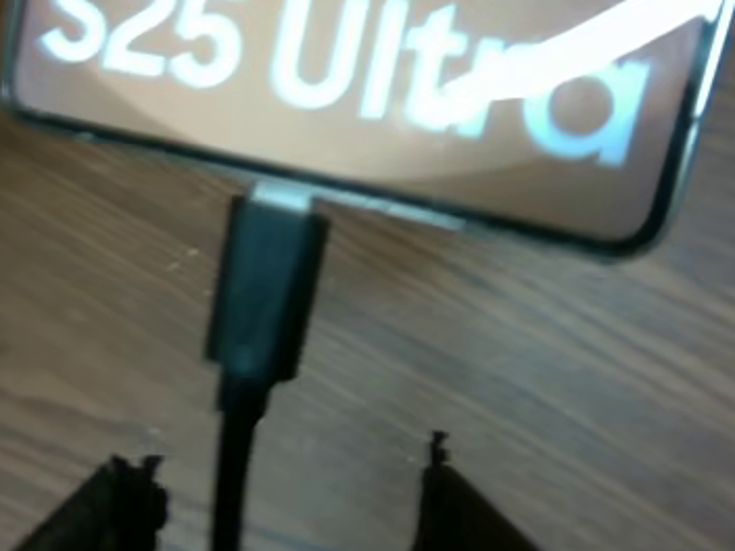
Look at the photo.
Operator: What's the distance between pixel (318, 366) and pixel (688, 330), in inches? Use a full sentence.
Robot: distance from pixel (318, 366) to pixel (688, 330) is roughly 5.7 inches
Operator: What is the distance between the camera and pixel (278, 328), in inches? Use a full sentence.
Robot: The depth of pixel (278, 328) is 2.9 inches.
Operator: What's the distance from my viewpoint to pixel (372, 13), in inches? Use a full sentence.
Robot: Pixel (372, 13) sits 2.6 inches from the camera.
Operator: If I'm looking through this camera, how far away is pixel (688, 330), in inches? Use a full sentence.
Robot: The depth of pixel (688, 330) is 10.9 inches.
Operator: Give the depth of pixel (318, 366) relative to the camera. Give it in inches. Use a full sentence.
Robot: Pixel (318, 366) is at a depth of 11.3 inches.
Operator: Estimate the distance from the camera to pixel (197, 501). Give it in inches. Use a full sentence.
Robot: The camera is separated from pixel (197, 501) by 11.2 inches.
Operator: Estimate the camera's range to pixel (21, 282). Give it in inches. Use a full sentence.
Robot: The distance from the camera to pixel (21, 282) is 12.0 inches.
Operator: Range to pixel (568, 422), in inches? Use a full sentence.
Robot: The estimated depth of pixel (568, 422) from the camera is 10.9 inches.
